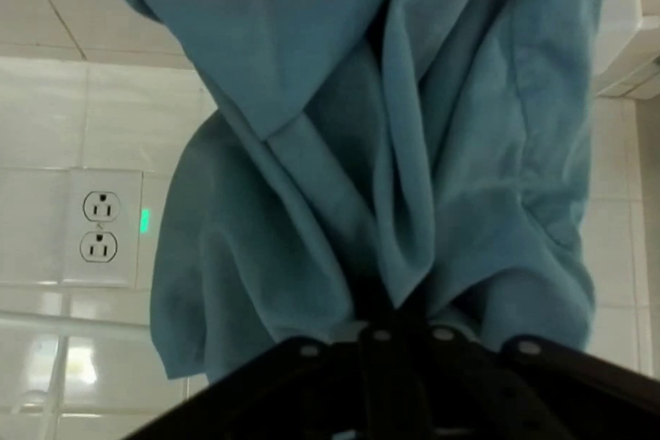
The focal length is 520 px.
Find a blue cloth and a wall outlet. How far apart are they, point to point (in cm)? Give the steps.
Blue cloth: at (385, 164), depth ≈ 14.9 cm
Wall outlet: at (103, 209), depth ≈ 49.5 cm
Offset in the image plane ≈ 20.6 cm
Depth offset = 49.5 − 14.9 = 34.6 cm
Distance = √(offset in the image plane² + depth offset²) = √(20.6² + 34.6²) = 40.3 cm
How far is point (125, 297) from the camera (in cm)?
49.0
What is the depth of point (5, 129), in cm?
50.3
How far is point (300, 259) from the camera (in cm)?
16.2
